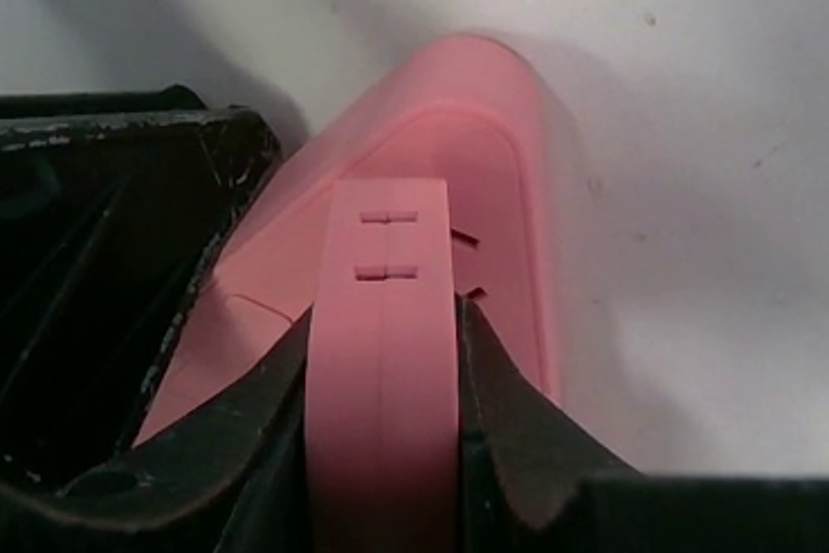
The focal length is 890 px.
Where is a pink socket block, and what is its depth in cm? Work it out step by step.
Location: (383, 401)
Edge pixels: (306, 445), (457, 445)
Apparent size = 457 - 306 = 151 px
True size ~ 1.5 cm
Distance = focal length * true size / apparent size = 890 * 1.5 / 151 = 8.8 cm
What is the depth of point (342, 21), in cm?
17.6
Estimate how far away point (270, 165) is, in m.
0.179
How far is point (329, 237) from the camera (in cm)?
11.4
